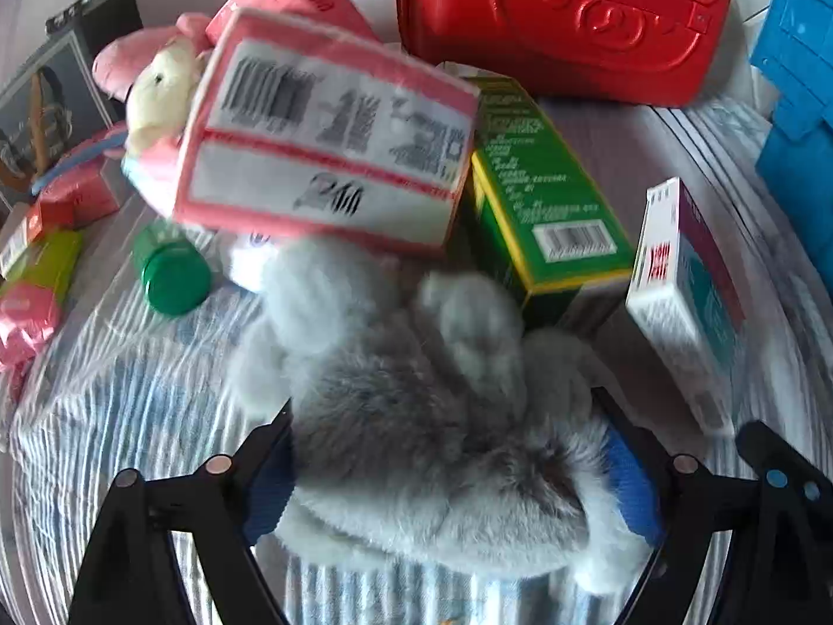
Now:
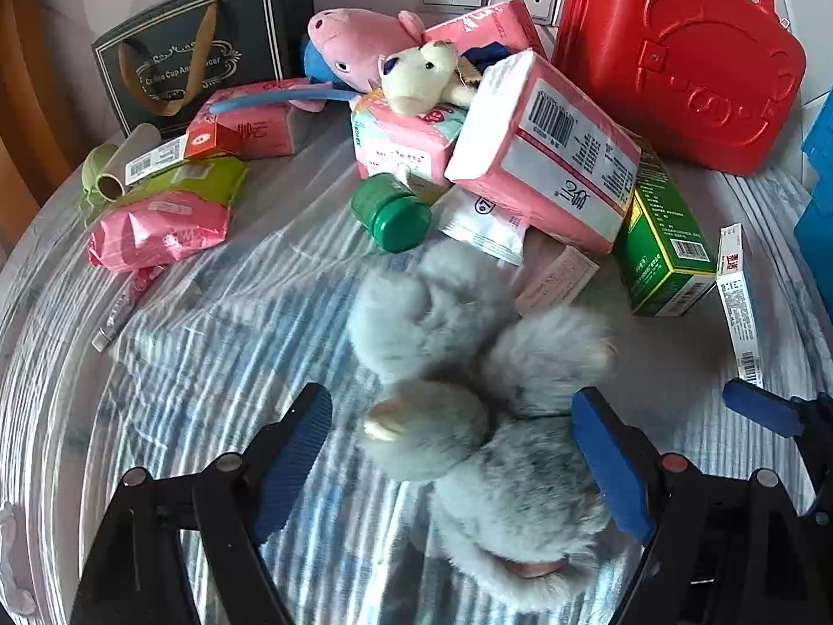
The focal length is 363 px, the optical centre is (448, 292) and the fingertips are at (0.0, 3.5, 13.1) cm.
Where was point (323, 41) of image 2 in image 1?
[104, 82]
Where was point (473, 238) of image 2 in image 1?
[258, 279]
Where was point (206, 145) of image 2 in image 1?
[37, 227]
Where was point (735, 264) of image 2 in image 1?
[663, 267]
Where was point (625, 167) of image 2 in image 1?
[442, 123]
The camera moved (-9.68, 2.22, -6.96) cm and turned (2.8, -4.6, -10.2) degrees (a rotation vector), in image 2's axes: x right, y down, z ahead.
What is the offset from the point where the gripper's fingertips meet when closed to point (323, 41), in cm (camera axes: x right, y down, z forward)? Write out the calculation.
Same point in image 1: (104, 82)
Lens distortion: too large to triangulate
Depth ≈ 21.8 cm
Right of the camera ≈ -9.6 cm
Down from the camera ≈ -19.3 cm
Offset = (right, down, depth) − fingertips = (-9.6, -19.3, 21.8) − (0.0, 3.5, 13.1) = (-9.6, -22.8, 8.7) cm
Would closing now pinch that exact spot? no
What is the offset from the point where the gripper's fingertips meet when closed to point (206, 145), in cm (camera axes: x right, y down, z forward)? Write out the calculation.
Same point in image 1: (37, 227)
Lens distortion: too large to triangulate
Depth ≈ 23.0 cm
Right of the camera ≈ -19.8 cm
Down from the camera ≈ -12.0 cm
Offset = (right, down, depth) − fingertips = (-19.8, -12.0, 23.0) − (0.0, 3.5, 13.1) = (-19.8, -15.5, 9.9) cm
Would closing now pinch that exact spot? no
